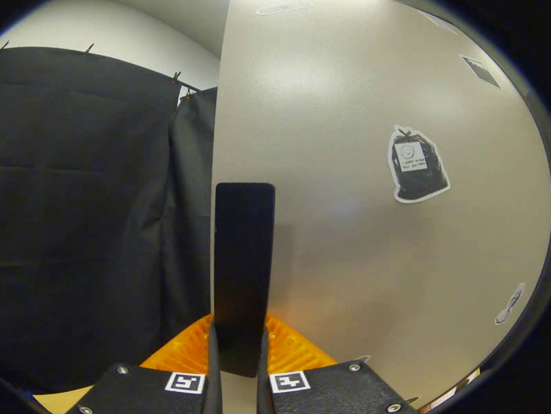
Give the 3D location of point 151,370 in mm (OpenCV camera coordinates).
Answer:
(-49, 79, 57)

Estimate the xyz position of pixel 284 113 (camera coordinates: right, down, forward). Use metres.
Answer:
(0.009, -0.080, 0.153)

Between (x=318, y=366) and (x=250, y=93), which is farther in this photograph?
(x=250, y=93)

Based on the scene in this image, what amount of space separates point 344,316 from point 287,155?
13.6 centimetres

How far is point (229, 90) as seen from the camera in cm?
17.0

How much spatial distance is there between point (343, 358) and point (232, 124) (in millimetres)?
235

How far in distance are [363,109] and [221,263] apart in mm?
151

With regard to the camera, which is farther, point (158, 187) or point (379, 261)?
point (158, 187)

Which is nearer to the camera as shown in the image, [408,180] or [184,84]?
[408,180]

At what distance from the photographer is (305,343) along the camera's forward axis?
0.097 m

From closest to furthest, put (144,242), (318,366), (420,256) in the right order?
(318,366) < (420,256) < (144,242)

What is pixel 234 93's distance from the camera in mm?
168

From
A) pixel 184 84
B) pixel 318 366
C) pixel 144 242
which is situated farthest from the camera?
pixel 184 84

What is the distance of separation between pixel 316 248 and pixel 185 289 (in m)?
0.834

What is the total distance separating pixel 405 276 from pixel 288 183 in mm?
110

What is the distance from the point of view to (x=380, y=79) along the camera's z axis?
0.128m

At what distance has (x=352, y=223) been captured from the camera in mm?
137

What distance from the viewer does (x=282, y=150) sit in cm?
15.3

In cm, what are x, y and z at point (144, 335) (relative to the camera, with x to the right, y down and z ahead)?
(-54.5, 63.9, 67.3)

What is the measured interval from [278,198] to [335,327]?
0.117m

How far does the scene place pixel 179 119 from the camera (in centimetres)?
97.9

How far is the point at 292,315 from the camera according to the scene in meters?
0.147

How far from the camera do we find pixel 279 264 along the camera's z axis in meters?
0.152
